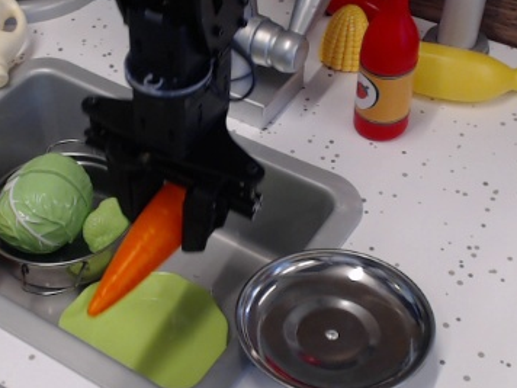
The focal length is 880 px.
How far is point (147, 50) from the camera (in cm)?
38.2
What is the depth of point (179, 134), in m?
0.410
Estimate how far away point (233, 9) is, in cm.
38.3
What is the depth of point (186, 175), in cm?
44.0
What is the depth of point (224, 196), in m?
0.435
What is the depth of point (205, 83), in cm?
39.2
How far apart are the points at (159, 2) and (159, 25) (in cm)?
1.2
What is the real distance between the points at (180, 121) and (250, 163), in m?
0.042
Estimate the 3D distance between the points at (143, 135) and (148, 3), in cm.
7.4
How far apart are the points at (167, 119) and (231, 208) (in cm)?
5.9
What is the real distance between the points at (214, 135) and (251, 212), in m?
0.042
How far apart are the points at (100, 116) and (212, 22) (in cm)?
9.7
